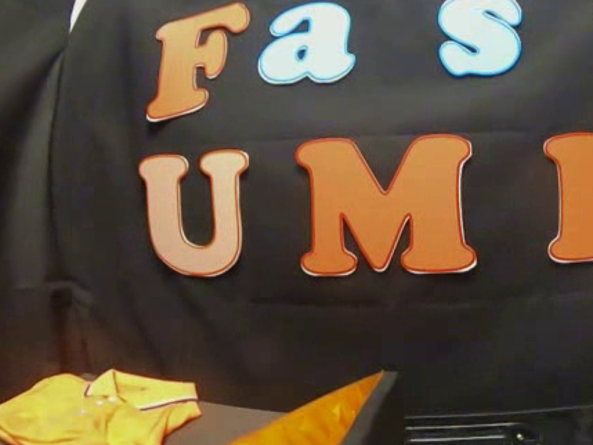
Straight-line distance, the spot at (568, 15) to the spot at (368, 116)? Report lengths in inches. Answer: 22.6
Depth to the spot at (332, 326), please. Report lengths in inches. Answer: 39.1
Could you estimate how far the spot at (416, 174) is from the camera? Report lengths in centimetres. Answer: 92.4
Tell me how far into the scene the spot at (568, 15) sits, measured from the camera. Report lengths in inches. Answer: 32.0
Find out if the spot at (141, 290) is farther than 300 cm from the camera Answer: No
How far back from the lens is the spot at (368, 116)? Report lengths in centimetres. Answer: 95.9
